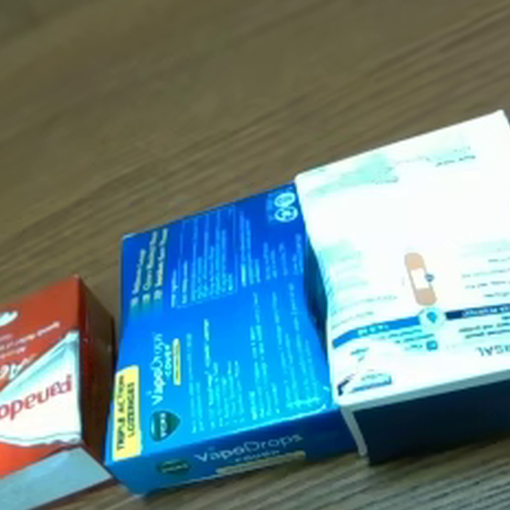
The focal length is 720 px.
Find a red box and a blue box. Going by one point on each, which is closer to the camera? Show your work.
Red box: pixel (20, 403), depth ≈ 25.9 cm
Blue box: pixel (225, 409), depth ≈ 22.5 cm
Comparison: 22.5 < 25.9
Closer to the camera: blue box
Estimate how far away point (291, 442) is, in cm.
22.8
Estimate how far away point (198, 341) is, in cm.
24.7
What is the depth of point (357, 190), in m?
0.25
